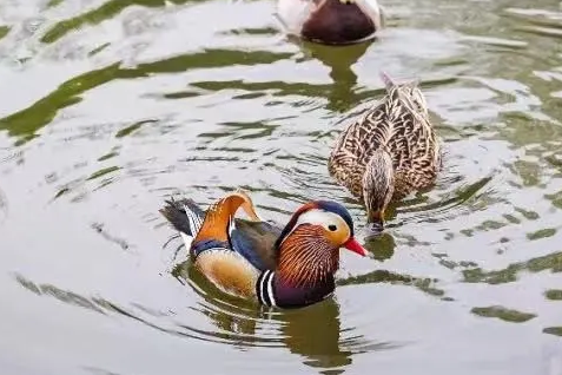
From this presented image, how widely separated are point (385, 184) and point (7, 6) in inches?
122

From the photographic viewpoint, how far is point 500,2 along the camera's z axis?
9.00 m

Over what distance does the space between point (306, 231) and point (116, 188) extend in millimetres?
1215

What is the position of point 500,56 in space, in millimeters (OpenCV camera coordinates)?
(1202, -720, 8414)

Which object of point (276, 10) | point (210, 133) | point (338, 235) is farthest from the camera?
point (276, 10)

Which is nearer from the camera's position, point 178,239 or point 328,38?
point 178,239

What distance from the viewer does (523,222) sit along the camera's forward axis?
6.88m

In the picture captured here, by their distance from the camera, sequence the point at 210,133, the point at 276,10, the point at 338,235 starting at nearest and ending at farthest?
the point at 338,235 → the point at 210,133 → the point at 276,10

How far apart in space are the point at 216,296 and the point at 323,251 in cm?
52

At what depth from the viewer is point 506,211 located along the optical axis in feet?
22.9

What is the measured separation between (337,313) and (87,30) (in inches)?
116

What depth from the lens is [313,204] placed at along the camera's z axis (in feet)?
21.0

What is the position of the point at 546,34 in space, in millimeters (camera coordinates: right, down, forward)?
(1487, -855, 8595)

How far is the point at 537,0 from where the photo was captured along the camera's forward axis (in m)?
8.99

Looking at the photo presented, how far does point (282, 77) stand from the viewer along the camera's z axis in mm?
8534

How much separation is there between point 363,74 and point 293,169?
132cm

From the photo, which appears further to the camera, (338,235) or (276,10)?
(276,10)

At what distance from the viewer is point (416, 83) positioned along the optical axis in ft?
27.1

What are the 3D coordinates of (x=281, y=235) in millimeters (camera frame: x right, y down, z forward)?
(0, 202, 6565)

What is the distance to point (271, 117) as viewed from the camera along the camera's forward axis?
802 cm

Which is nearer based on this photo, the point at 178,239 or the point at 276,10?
the point at 178,239

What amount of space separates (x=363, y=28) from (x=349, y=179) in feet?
5.97

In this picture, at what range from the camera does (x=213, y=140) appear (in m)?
7.66
